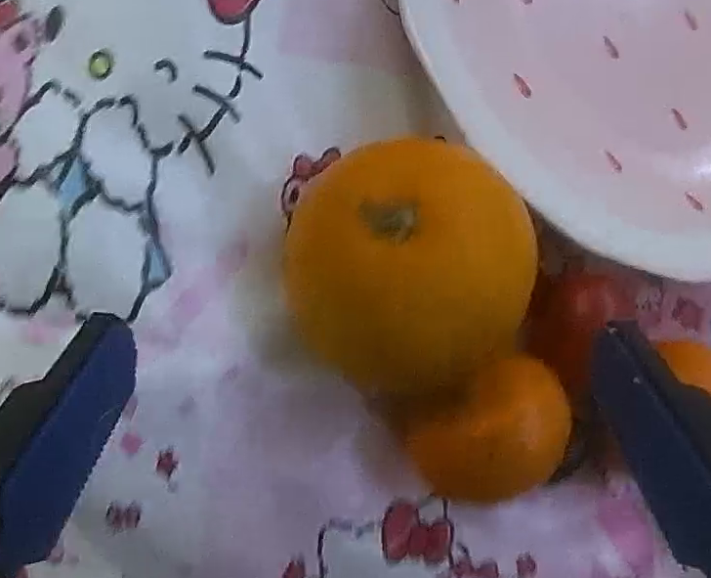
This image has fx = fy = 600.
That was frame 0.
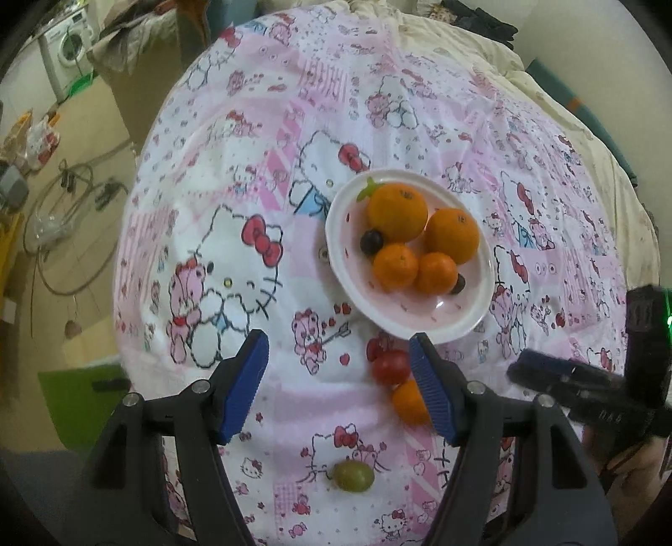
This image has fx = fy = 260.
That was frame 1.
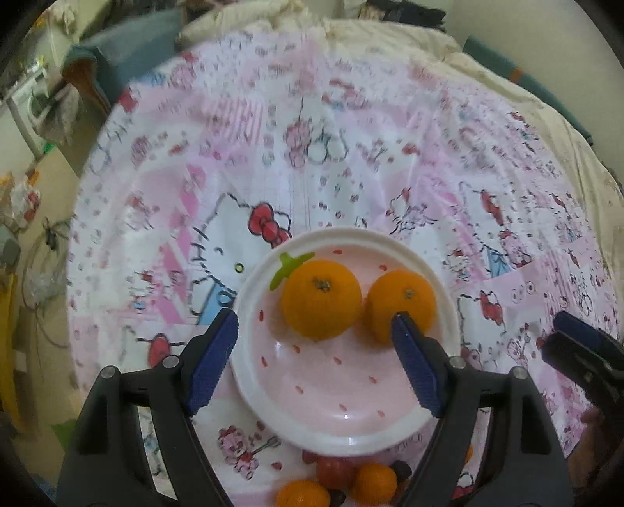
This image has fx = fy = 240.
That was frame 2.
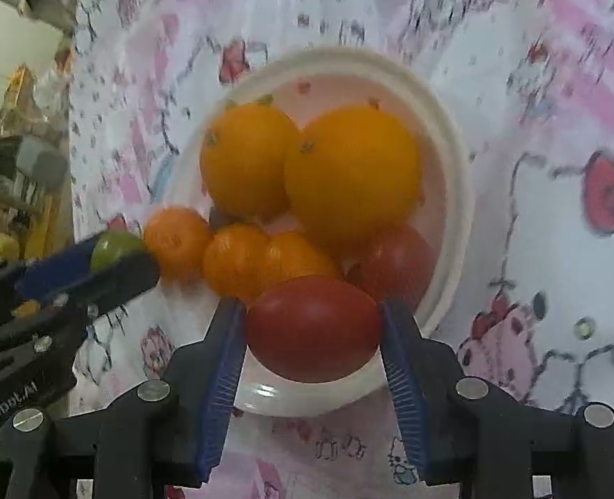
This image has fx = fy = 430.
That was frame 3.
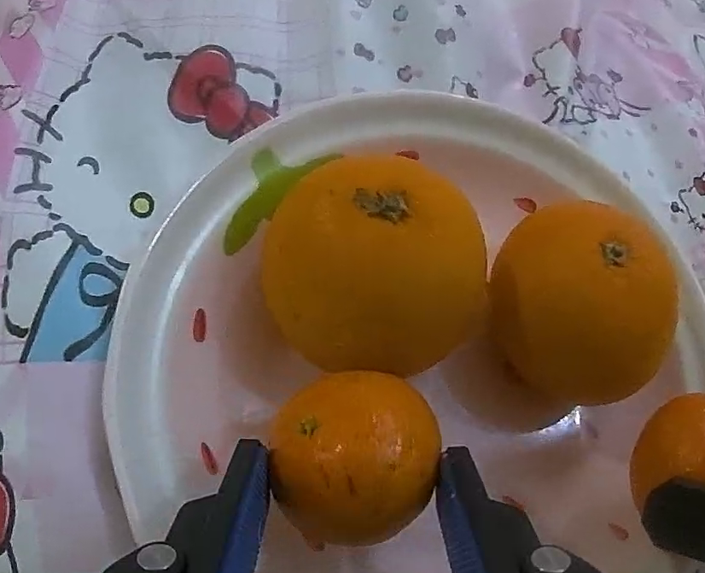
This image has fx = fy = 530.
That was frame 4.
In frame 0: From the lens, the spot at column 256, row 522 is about 0.152 meters away.
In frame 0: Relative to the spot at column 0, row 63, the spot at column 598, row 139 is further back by 0.045 meters.
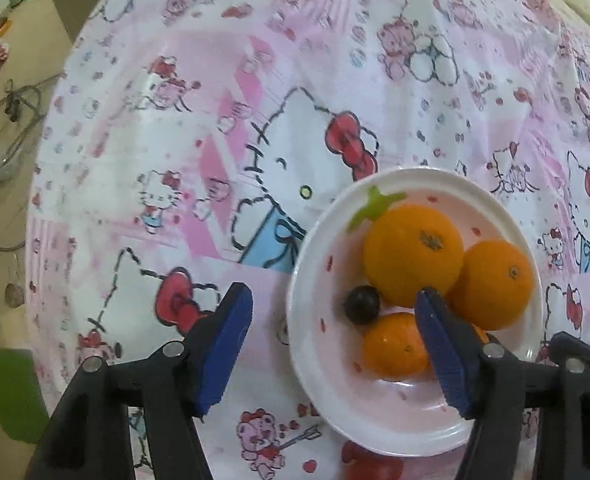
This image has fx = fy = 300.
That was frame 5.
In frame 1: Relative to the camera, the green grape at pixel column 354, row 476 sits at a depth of 0.150 meters.
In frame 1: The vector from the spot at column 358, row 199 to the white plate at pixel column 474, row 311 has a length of 0.169 meters.
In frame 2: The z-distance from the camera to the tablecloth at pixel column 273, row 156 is 0.274 meters.
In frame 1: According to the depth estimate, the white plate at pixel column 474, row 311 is 0.241 meters from the camera.
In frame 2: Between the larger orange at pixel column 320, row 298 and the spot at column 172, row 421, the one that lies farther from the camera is the larger orange at pixel column 320, row 298.
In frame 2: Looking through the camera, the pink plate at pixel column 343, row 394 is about 0.175 meters away.
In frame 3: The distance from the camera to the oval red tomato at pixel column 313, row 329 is 0.124 meters.
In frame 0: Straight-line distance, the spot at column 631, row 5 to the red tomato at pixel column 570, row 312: 0.120 meters.
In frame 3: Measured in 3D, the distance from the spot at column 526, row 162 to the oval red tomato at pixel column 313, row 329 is 0.106 meters.
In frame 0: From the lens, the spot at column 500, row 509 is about 0.170 meters away.
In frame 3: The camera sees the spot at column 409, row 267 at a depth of 0.168 meters.
